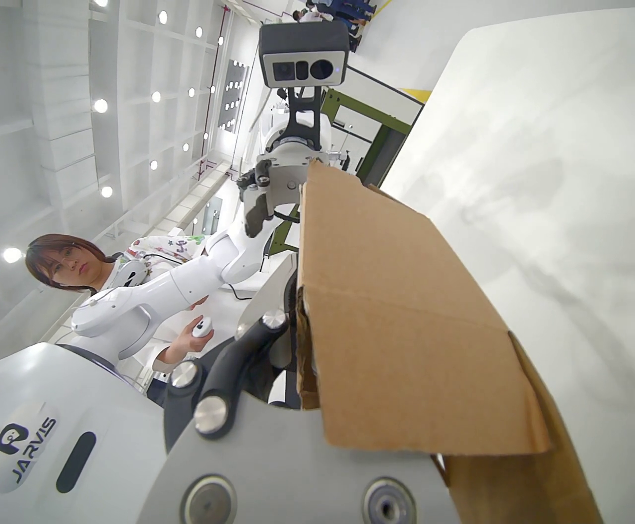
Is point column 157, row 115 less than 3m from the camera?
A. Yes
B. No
B
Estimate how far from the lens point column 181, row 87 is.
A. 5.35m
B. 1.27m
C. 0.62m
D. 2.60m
A
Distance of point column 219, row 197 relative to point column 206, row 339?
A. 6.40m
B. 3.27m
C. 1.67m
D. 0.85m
A
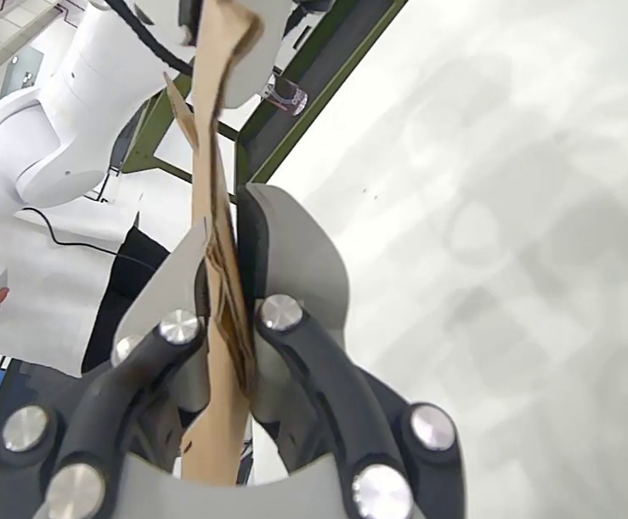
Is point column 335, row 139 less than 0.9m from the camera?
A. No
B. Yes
B
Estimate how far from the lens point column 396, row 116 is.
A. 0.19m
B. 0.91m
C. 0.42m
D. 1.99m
C
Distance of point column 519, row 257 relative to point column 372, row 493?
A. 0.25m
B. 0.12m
A
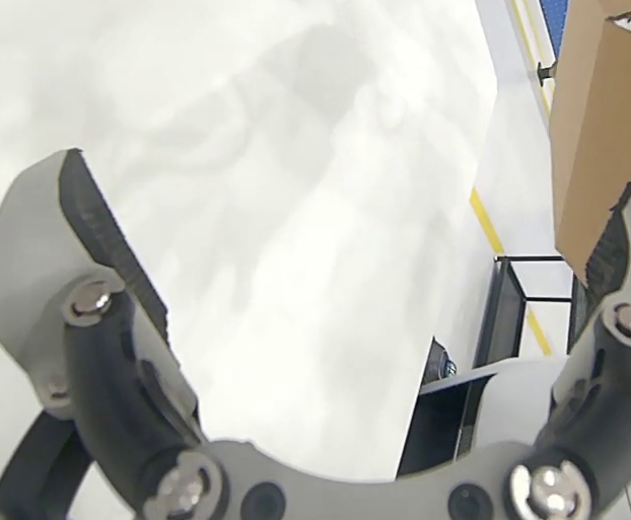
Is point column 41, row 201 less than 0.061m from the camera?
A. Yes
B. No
B
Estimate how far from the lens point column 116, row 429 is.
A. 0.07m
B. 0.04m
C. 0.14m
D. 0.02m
A
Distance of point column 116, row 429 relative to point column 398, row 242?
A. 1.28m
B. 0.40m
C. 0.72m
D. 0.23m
B
